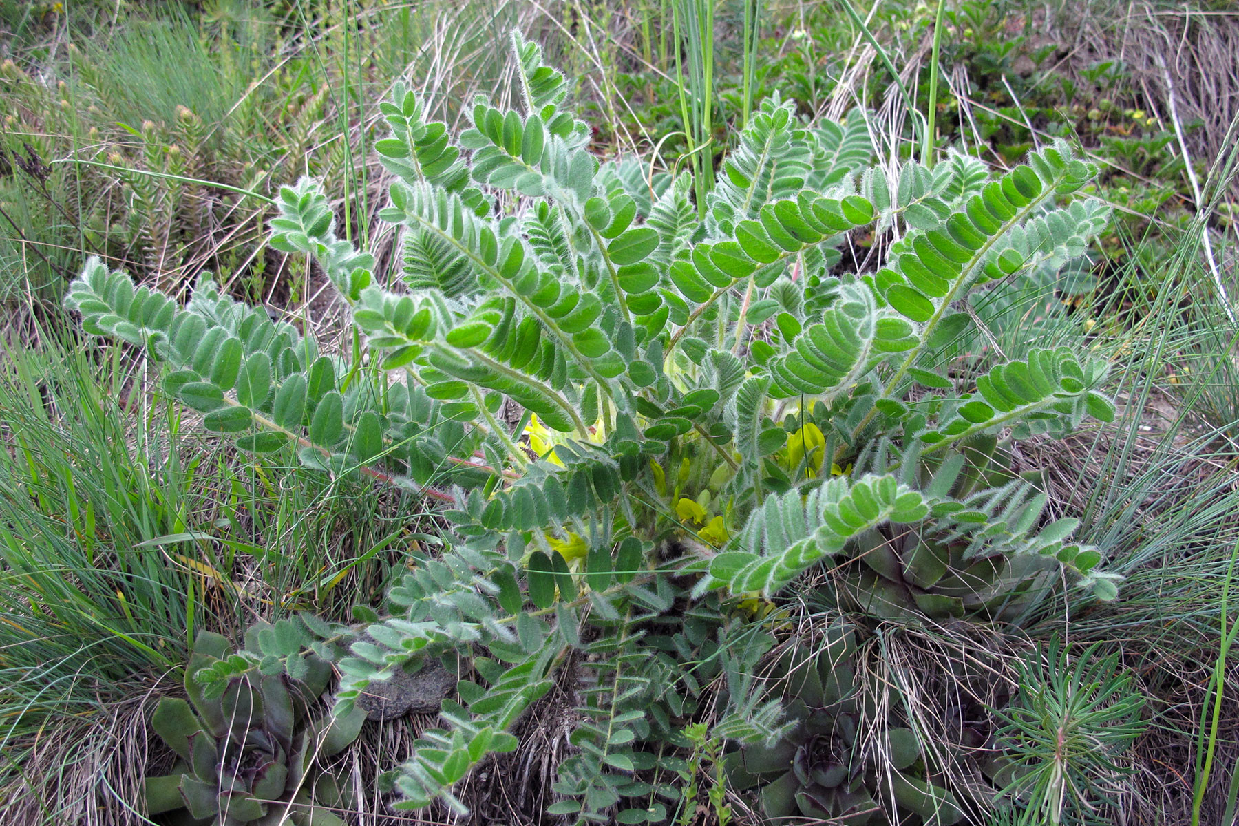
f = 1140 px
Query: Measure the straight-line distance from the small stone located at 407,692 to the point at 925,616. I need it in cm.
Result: Roughly 21.9 centimeters
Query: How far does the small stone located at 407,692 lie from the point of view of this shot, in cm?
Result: Roughly 48.3 centimeters
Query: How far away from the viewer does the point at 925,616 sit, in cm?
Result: Roughly 47.0 centimeters
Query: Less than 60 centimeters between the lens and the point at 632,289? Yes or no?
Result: Yes
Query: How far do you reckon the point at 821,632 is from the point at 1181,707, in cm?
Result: Roughly 15.5 centimeters
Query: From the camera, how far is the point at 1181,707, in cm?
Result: Roughly 47.4 centimeters
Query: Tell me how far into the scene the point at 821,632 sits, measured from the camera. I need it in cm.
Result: Roughly 46.5 centimeters
